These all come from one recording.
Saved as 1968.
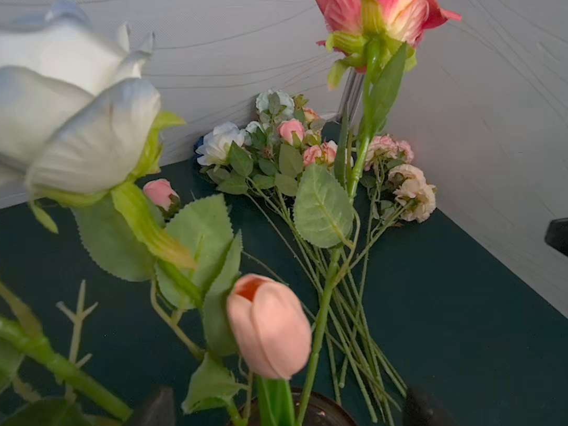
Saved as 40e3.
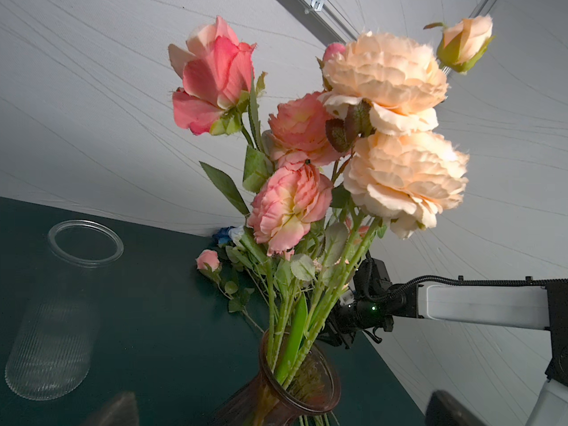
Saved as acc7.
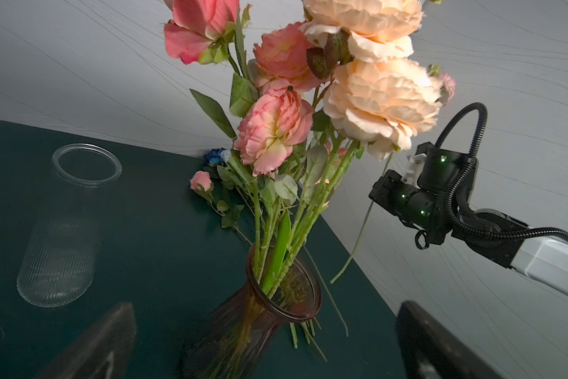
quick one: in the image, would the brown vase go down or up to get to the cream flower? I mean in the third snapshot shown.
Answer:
up
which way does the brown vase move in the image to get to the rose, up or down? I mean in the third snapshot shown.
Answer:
up
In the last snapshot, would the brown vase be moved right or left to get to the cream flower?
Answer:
right
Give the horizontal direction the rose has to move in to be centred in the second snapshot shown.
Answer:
left
